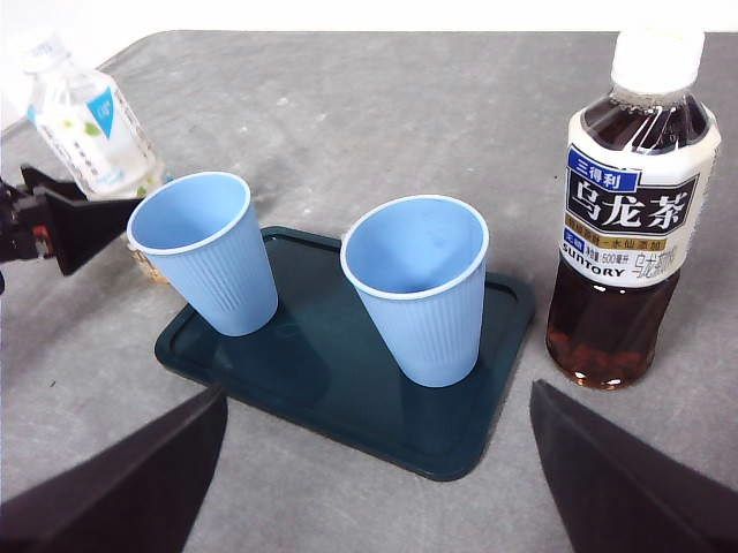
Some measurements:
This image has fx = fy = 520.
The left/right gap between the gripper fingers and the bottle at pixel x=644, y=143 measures 10.5cm right.
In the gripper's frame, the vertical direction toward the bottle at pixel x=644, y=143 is up.
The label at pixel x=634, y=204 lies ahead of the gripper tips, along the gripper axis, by 11.2cm.
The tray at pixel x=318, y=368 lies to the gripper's left.
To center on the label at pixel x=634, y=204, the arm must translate right.
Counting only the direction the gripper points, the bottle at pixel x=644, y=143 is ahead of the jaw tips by 11.0cm.
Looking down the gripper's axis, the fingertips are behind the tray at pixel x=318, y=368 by 21.4cm.
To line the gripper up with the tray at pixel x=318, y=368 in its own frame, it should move 4.2cm left and 12.2cm down.
